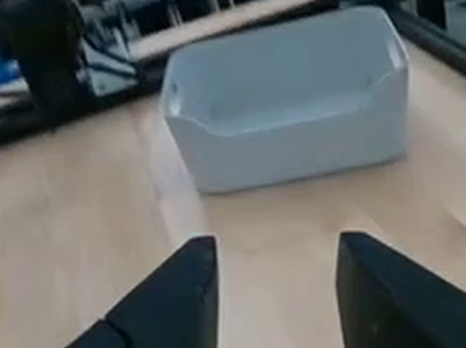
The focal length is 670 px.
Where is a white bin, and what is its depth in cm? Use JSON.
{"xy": [283, 93], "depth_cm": 63.4}
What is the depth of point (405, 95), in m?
0.498
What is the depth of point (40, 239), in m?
0.559
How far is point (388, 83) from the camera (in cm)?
48.8
